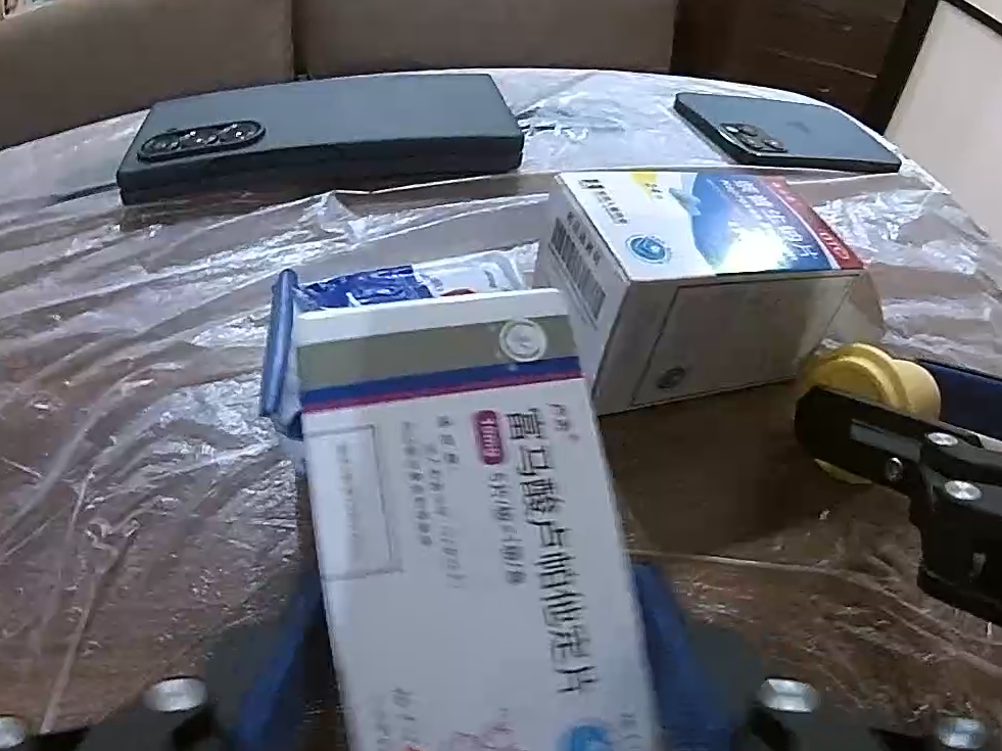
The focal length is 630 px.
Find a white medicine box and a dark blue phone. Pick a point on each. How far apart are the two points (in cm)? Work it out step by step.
White medicine box: at (484, 475), depth ~ 9.8 cm
Dark blue phone: at (791, 133), depth ~ 27.4 cm
Offset in the image plane ~ 23.0 cm
Depth offset = 27.4 - 9.8 = 17.6 cm
Straight-line distance = sqrt(offset in the image plane**2 + depth offset**2) = sqrt(23.0**2 + 17.6**2) = 29.0 cm
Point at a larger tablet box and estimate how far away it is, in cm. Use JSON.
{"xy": [709, 301], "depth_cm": 13.1}
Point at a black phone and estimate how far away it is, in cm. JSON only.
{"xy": [331, 138], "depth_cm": 20.2}
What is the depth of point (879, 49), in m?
1.30
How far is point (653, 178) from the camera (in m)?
0.15
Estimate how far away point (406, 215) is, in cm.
19.9
